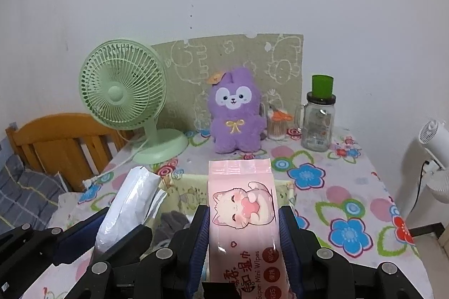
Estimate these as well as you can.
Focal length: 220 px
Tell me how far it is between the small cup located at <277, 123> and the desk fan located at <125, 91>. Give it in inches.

15

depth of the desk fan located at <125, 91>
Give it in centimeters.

39

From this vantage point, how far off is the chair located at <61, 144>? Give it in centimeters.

70

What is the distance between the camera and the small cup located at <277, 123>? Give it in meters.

0.57

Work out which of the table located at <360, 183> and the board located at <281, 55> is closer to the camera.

table

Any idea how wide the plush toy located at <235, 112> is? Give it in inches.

5

